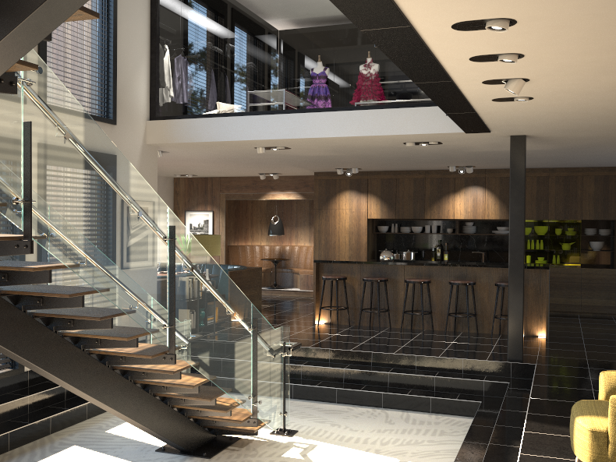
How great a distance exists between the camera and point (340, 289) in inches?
437

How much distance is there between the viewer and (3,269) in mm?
3870

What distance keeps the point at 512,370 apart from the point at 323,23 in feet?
91.2

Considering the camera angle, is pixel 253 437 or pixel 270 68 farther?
pixel 270 68

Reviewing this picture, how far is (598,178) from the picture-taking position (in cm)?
1245

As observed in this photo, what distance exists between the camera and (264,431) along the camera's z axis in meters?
7.17

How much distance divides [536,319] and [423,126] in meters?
3.71

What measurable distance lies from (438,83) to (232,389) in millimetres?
3114

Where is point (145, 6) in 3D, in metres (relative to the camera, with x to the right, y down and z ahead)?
(-2.22, -3.07, 9.46)

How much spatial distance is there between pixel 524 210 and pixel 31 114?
606 cm

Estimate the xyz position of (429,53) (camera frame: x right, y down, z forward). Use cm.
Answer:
(76, -111, 431)

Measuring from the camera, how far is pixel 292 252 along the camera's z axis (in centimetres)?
1663

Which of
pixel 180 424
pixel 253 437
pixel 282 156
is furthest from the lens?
pixel 282 156

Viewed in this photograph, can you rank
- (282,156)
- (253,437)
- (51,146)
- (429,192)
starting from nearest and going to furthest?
(51,146), (253,437), (282,156), (429,192)

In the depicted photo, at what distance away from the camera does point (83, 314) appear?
176 inches

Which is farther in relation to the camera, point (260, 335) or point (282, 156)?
point (282, 156)

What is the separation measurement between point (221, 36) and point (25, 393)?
2860 centimetres

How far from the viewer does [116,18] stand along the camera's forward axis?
8807 mm

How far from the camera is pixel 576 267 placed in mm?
12656

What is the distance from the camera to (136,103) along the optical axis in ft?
30.5

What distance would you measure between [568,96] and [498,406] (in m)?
3.50

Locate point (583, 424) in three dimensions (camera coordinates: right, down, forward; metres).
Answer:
(1.57, 1.10, 3.94)

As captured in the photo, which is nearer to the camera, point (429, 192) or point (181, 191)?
point (429, 192)
